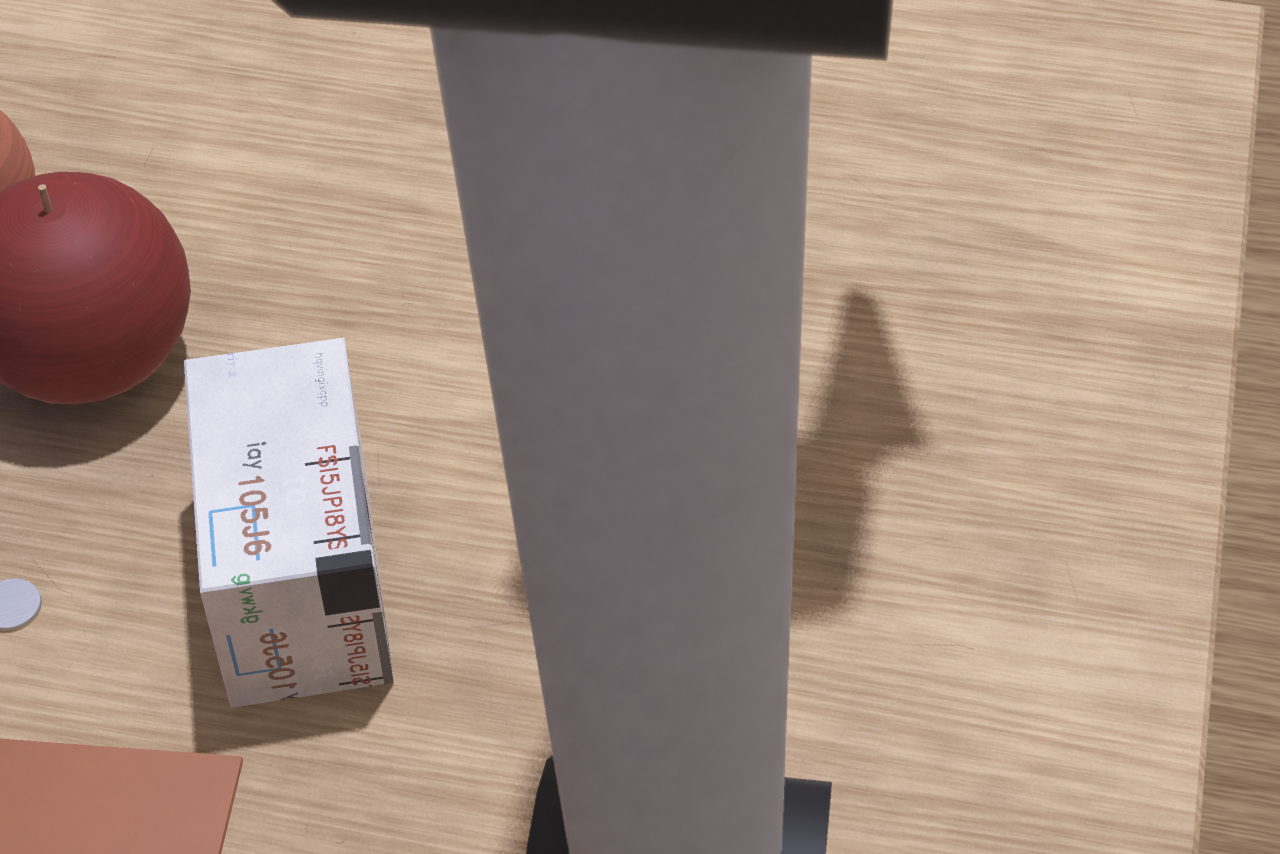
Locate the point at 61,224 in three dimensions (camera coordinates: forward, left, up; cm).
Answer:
(76.7, 18.6, 6.5)

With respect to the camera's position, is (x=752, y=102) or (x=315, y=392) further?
(x=315, y=392)

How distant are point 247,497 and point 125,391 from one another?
0.11m

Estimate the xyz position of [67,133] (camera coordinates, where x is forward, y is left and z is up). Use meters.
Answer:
(0.902, 0.217, 0.111)

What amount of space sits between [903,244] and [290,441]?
0.25 m

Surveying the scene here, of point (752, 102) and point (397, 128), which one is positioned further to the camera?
point (397, 128)

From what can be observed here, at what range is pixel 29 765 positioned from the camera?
715mm

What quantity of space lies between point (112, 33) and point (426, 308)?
20.1cm

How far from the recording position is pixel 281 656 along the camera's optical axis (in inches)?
28.14

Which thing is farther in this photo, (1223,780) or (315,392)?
(1223,780)

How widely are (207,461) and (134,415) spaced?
10.3 cm

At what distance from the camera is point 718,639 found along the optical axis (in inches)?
15.89

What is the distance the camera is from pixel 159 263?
0.78 meters

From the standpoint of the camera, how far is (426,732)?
2.375ft

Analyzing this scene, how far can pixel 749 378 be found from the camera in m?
0.34

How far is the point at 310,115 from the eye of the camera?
2.972 feet

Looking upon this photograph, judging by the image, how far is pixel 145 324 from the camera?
77.6cm
